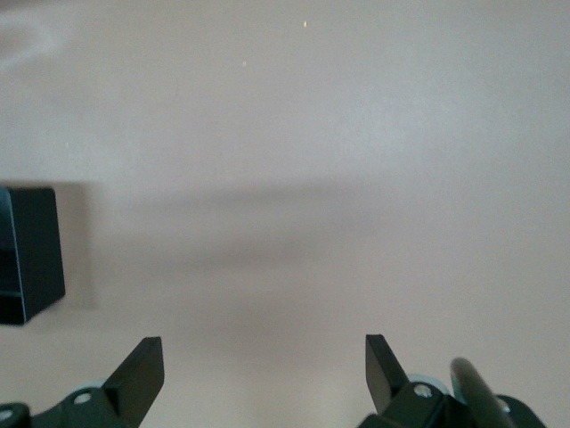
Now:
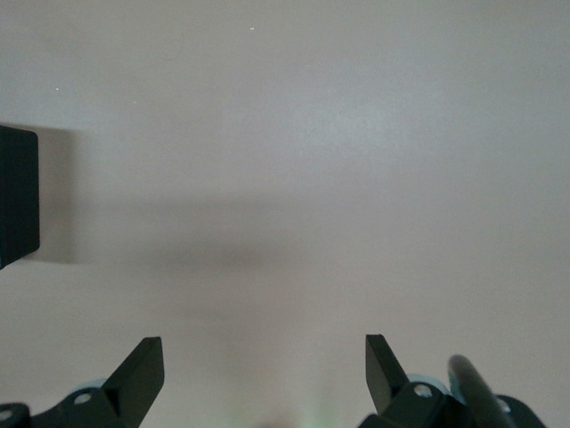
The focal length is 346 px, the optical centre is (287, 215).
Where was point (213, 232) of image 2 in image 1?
[225, 272]
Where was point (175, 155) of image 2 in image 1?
[181, 198]
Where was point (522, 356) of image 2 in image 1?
out of view
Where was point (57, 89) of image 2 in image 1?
[68, 145]
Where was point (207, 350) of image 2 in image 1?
[230, 389]
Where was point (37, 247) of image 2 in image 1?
[63, 294]
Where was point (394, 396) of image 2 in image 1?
on the gripper
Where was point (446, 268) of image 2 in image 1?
[479, 298]
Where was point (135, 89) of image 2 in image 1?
[138, 137]
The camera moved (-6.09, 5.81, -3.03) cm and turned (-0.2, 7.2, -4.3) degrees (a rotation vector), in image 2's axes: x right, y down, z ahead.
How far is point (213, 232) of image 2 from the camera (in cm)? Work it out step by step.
In image 1: (225, 272)
Lens distortion: small
Corrected for the turn = (225, 272) rotated by (0.2, -7.2, 4.3) degrees = (175, 266)
Shift in x = 175 - 213 = -38 px
Pixels from centre = 175 - 287 = -112 px
Depth = (focal length · move right - pixels from centre · move ahead) / shift = (346 · (-6.09) - (-112) · (-3.03)) / (-38) = (-2107.14 - 339.36) / (-38) = -2446.5 / (-38) = 64.4 cm
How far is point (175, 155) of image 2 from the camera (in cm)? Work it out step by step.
In image 1: (181, 198)
Lens distortion: small
Corrected for the turn = (181, 198) rotated by (0.2, -7.2, 4.3) degrees = (133, 186)
Shift in x = 133 - 175 = -42 px
Pixels from centre = 133 - 287 = -154 px
Depth = (focal length · move right - pixels from centre · move ahead) / shift = (346 · (-6.09) - (-154) · (-3.03)) / (-42) = (-2107.14 - 466.62) / (-42) = -2573.76 / (-42) = 61.3 cm
